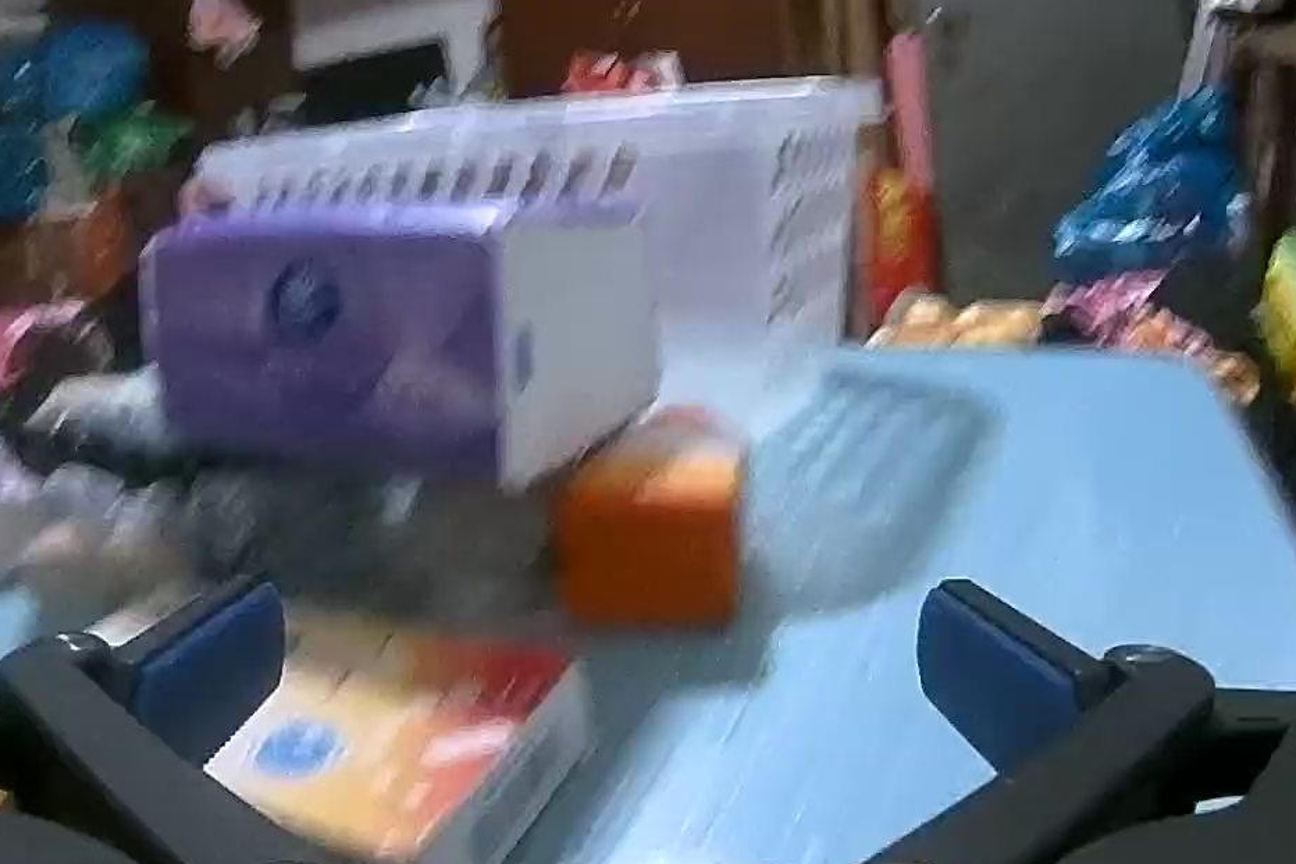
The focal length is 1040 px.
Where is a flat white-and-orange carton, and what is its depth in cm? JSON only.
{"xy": [408, 735], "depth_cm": 17.8}
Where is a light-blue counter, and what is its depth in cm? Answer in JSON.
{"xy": [1075, 512], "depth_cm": 29.7}
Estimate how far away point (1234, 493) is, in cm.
29.5
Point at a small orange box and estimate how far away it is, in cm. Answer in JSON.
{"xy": [651, 533], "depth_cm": 24.5}
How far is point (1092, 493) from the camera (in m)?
0.310
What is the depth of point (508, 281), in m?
0.226
